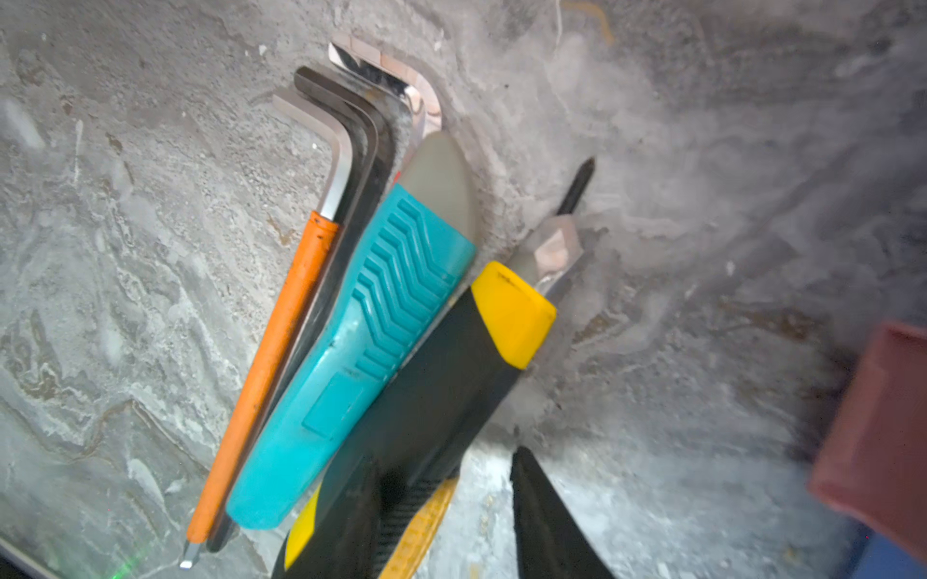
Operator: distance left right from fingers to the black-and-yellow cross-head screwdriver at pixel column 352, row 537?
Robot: left: 1.7 centimetres
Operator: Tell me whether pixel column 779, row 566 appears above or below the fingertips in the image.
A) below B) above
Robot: A)
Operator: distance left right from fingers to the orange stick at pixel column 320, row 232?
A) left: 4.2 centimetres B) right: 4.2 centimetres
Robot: A)
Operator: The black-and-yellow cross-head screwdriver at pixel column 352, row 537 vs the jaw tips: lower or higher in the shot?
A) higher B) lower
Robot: B)
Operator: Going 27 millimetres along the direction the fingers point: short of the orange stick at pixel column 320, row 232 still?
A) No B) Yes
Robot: B)
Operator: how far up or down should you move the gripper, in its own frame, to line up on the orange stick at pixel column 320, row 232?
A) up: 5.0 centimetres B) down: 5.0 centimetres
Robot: A)
